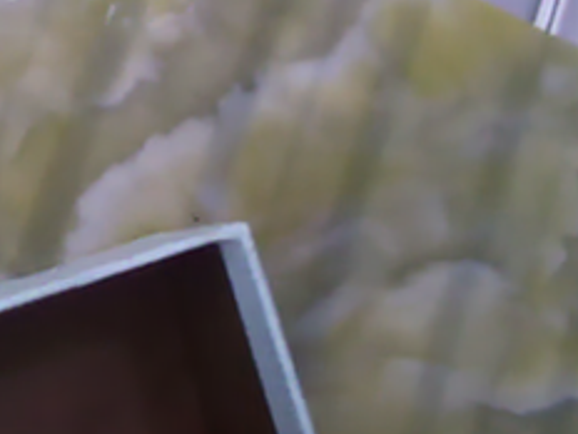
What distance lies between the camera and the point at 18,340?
28.2 centimetres

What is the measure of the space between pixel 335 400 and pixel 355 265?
3.8 centimetres

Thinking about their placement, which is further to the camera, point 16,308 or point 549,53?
point 549,53

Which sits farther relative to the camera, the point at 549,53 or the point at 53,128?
the point at 549,53

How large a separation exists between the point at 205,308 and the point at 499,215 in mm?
106

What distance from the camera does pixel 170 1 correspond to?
0.30 meters

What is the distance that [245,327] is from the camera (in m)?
0.25

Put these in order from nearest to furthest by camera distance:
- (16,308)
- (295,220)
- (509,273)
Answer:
(16,308), (295,220), (509,273)

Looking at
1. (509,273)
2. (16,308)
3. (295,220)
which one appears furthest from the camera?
(509,273)

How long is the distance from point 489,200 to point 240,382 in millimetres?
109

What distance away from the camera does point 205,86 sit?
307 millimetres

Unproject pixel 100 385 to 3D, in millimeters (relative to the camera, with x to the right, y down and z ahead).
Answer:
(-49, 44, 290)

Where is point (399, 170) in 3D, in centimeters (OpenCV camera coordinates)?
(3.1, -1.3, 32.7)

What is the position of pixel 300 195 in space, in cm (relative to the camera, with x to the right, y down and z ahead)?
(0.3, -0.6, 31.5)

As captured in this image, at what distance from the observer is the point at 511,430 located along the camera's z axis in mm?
335

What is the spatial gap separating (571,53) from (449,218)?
0.210ft

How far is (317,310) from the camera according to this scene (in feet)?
1.03

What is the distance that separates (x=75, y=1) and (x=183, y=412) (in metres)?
0.11

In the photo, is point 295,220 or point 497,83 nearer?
point 295,220

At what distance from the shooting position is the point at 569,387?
1.125 feet

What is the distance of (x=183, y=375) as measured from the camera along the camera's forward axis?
29.8 cm

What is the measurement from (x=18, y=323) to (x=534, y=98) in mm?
165

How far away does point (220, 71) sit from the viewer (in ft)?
1.01
